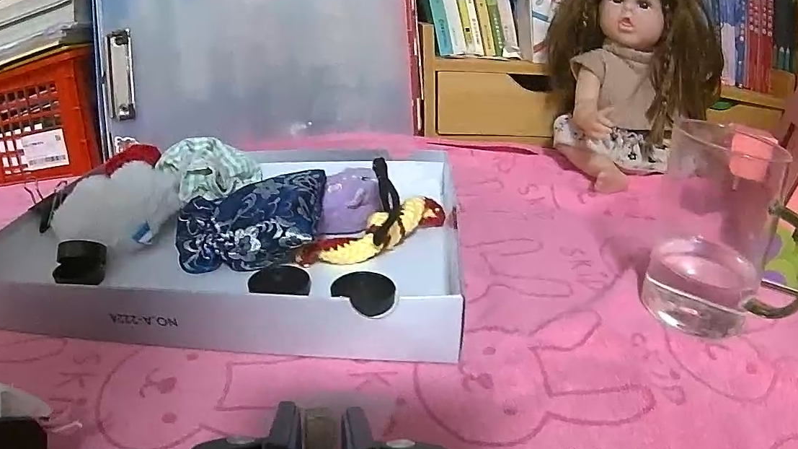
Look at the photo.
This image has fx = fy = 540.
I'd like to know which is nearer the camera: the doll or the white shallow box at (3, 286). the white shallow box
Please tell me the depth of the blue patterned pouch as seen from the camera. 11.8in
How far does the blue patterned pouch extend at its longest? 3.5in
